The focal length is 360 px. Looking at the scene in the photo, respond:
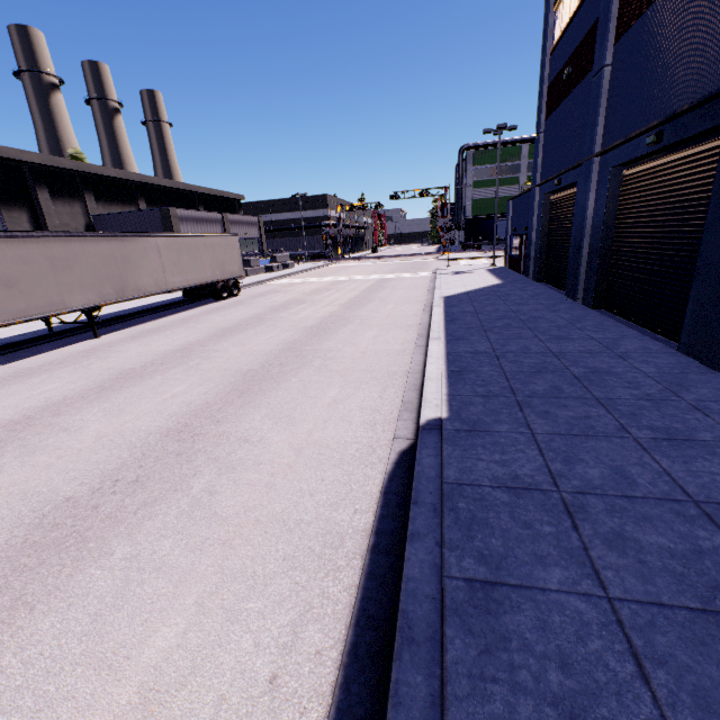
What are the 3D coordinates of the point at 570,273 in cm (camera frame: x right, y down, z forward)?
(828, -338, 1413)

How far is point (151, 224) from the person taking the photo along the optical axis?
1213 inches

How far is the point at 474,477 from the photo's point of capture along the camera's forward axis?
4.25m

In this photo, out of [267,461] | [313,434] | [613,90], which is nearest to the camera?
[267,461]

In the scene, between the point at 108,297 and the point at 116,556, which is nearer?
the point at 116,556

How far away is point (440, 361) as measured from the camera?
321 inches

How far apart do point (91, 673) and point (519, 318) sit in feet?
39.5

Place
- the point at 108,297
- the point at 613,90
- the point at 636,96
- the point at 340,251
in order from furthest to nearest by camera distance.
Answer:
1. the point at 340,251
2. the point at 108,297
3. the point at 613,90
4. the point at 636,96

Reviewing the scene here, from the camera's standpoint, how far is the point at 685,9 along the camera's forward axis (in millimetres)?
7848

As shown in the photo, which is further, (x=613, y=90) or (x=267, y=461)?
(x=613, y=90)

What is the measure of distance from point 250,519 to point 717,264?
9370 mm

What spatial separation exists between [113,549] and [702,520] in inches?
236

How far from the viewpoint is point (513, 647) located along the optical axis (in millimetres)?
2490

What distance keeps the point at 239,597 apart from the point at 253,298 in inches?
834

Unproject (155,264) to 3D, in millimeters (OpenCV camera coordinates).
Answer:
(-9775, -4551, 17234)

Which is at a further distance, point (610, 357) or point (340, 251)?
point (340, 251)

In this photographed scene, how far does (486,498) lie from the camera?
3.89 meters

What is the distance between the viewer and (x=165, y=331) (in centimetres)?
1494

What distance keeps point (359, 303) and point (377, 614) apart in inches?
637

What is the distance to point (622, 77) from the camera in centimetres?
1056

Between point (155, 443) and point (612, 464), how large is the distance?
670cm

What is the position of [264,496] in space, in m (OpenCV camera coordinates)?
(-1.21, 1.74, 4.59)

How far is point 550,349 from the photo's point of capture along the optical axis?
28.0 ft
